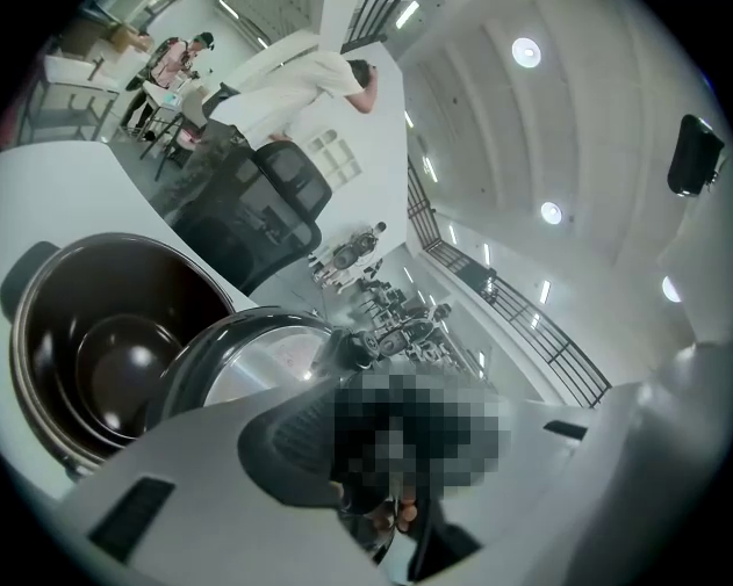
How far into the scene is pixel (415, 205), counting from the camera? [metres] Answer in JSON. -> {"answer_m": 5.81}
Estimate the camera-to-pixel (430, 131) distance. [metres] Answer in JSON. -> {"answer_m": 4.55}
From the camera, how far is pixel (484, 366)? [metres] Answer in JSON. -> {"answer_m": 4.72}
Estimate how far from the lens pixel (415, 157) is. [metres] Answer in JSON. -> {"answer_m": 4.99}
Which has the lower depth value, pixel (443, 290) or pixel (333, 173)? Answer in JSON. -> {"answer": "pixel (333, 173)"}
